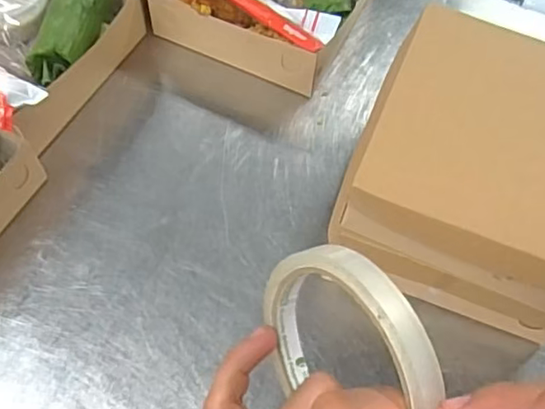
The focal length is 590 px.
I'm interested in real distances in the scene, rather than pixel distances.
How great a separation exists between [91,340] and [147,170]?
17.3 cm

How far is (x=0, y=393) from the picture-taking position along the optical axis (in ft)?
1.56

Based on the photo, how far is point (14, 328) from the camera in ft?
1.66

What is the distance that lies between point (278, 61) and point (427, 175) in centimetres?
23.3

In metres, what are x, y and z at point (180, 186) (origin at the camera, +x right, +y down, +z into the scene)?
(-0.090, -0.018, 0.576)

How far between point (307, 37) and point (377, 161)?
0.20 m

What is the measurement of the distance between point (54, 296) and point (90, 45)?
243 millimetres

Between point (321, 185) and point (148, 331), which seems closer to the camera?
point (148, 331)

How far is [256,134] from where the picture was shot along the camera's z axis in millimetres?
610

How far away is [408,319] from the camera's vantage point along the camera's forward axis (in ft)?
0.66

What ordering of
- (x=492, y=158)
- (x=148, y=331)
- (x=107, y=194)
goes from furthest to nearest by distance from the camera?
(x=107, y=194) → (x=148, y=331) → (x=492, y=158)

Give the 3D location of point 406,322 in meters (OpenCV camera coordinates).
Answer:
(0.045, 0.039, 0.199)

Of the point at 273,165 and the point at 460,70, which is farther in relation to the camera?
the point at 273,165

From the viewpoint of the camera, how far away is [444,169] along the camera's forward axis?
1.449 ft

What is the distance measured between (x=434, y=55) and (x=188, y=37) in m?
0.28

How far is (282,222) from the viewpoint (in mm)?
565

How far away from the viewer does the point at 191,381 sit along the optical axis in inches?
19.43

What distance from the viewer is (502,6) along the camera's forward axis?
72.4 cm

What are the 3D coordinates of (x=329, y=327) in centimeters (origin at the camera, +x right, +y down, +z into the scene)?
(4.9, 10.6, 51.5)

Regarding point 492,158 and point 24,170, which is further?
point 24,170

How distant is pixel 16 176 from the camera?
20.42 inches

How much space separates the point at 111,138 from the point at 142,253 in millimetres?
142

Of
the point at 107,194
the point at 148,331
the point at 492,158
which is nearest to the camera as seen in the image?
the point at 492,158
